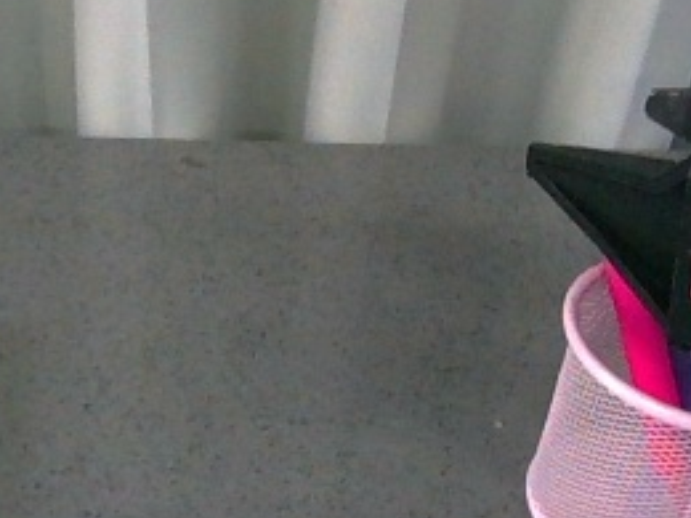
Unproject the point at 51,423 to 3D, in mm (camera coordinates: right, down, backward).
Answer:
(-127, 71, -457)

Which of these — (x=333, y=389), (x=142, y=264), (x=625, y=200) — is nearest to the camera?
(x=625, y=200)

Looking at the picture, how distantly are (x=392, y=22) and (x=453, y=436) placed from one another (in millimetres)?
258

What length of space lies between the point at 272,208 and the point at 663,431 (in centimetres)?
29.2

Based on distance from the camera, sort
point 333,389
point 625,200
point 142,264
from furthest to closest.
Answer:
point 142,264
point 333,389
point 625,200

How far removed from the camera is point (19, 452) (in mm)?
441

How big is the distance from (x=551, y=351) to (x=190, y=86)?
264 mm

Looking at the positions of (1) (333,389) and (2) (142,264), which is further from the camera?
(2) (142,264)

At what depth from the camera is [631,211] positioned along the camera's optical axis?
32.8 cm

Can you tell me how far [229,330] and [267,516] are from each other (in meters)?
0.113

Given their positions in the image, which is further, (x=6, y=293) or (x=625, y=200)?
(x=6, y=293)

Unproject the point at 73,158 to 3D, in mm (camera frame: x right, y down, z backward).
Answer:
(-166, -61, -632)

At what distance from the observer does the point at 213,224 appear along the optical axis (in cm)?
59.1

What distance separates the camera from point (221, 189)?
0.620 metres

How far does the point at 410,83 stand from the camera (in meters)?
0.659

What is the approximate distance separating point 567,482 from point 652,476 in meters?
0.042

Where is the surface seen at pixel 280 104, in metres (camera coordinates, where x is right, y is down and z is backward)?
(-0.043, -0.101, -0.690)

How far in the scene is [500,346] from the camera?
53.5 centimetres

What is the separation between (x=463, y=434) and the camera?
0.484 meters

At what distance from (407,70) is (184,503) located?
1.057 ft

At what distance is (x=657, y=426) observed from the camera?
14.64 inches

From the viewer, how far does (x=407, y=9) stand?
622 millimetres
